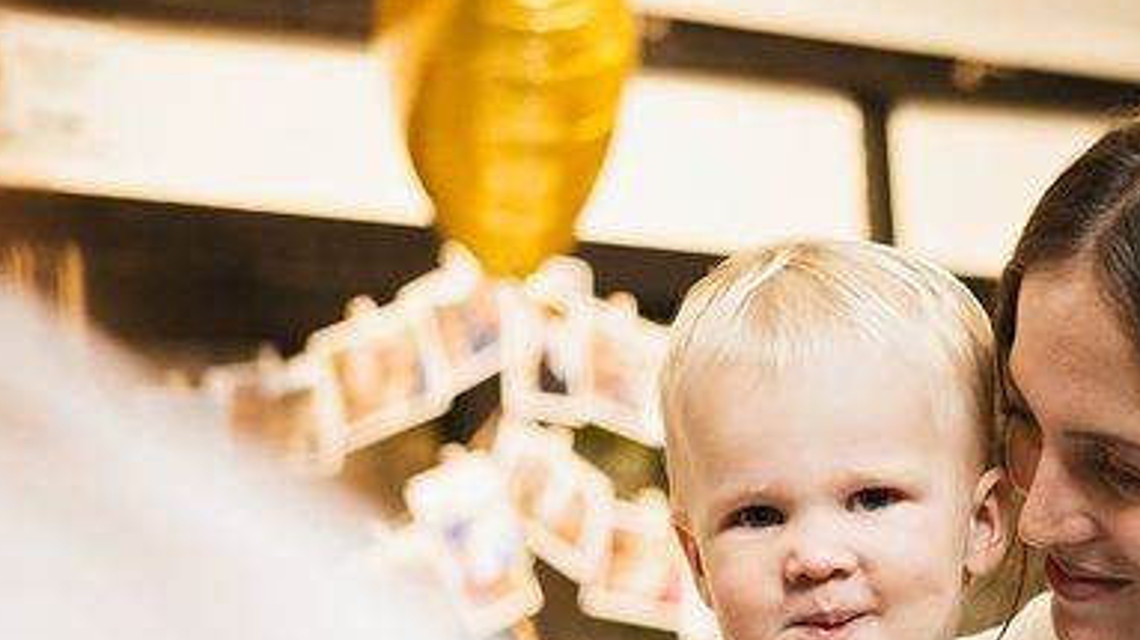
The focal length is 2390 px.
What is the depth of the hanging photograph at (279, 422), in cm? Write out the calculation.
Edges: (202, 372), (343, 463)
Real span: about 37.0 cm
Span in the image = sqrt((343 - 202)^2 + (463 - 372)^2) = 168 px
Depth = focal length * real span / span in the image = 2390 * 37.0 / 168 = 526.4 cm
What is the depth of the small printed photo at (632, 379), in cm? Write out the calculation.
Edges: (628, 298), (620, 435)
Real span: about 33.8 cm
Span in the image = sqrt((628 - 620)^2 + (435 - 298)^2) = 137 px
Depth = focal length * real span / span in the image = 2390 * 33.8 / 137 = 589.6 cm
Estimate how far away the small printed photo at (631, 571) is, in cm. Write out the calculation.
Edges: (649, 491), (650, 630)
Real span: about 33.8 cm
Span in the image = sqrt((650 - 649)^2 + (630 - 491)^2) = 139 px
Depth = focal length * real span / span in the image = 2390 * 33.8 / 139 = 581.2 cm
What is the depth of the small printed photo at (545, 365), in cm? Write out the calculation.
Edges: (534, 285), (530, 420)
Real span: about 32.4 cm
Span in the image = sqrt((534 - 530)^2 + (420 - 285)^2) = 135 px
Depth = focal length * real span / span in the image = 2390 * 32.4 / 135 = 573.6 cm
